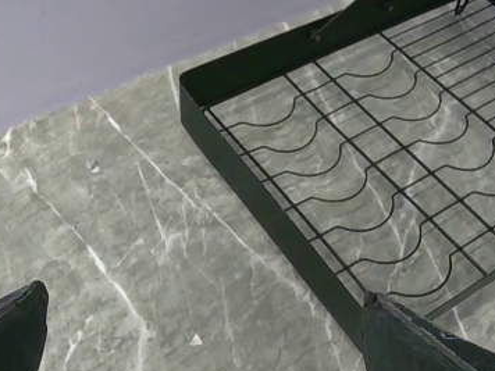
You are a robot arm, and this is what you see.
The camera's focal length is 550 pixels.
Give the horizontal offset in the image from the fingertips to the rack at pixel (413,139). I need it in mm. Right: 181mm
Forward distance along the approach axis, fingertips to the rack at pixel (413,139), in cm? 32.0cm
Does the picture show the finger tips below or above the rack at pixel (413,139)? Below
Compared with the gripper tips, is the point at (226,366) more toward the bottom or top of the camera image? Bottom
